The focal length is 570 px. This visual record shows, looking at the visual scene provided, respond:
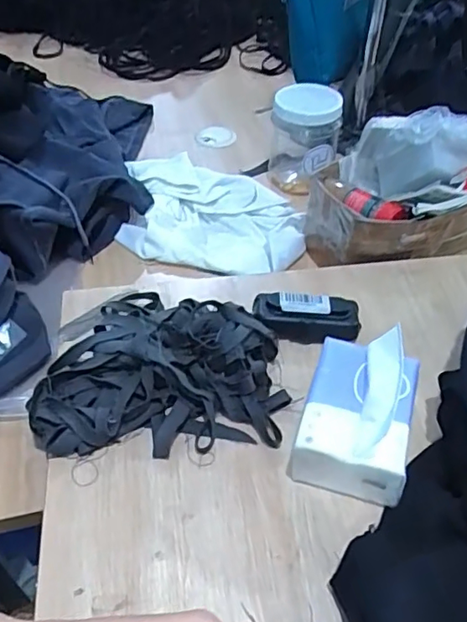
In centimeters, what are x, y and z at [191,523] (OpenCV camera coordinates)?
(-3.3, 16.8, 43.7)

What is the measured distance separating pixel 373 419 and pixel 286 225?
1.207 feet

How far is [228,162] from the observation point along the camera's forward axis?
92.5 centimetres

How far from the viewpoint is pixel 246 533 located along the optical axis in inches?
16.94

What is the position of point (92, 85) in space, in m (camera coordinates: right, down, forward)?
(-0.257, -0.409, 1.058)

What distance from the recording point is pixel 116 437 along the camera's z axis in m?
0.490

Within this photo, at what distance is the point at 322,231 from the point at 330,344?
0.224 metres

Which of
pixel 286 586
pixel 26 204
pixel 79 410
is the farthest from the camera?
pixel 26 204

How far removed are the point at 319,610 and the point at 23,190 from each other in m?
0.518

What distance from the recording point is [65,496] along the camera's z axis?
0.453 metres

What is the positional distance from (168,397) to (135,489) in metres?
0.085

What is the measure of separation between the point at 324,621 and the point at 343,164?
53.3cm

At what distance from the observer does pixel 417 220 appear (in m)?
0.633

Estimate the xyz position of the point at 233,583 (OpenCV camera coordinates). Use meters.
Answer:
(0.000, 0.202, 0.408)

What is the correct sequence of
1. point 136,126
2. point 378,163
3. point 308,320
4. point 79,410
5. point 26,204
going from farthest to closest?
point 136,126 > point 378,163 > point 26,204 > point 308,320 > point 79,410

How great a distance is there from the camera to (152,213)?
2.379ft

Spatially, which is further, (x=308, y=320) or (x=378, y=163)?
(x=378, y=163)

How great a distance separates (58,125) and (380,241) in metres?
0.470

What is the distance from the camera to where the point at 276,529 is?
0.432 m

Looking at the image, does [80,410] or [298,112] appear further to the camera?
[298,112]

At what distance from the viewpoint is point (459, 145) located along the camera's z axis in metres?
0.654

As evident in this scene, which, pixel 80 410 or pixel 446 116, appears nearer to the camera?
pixel 80 410

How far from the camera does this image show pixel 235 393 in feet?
1.650
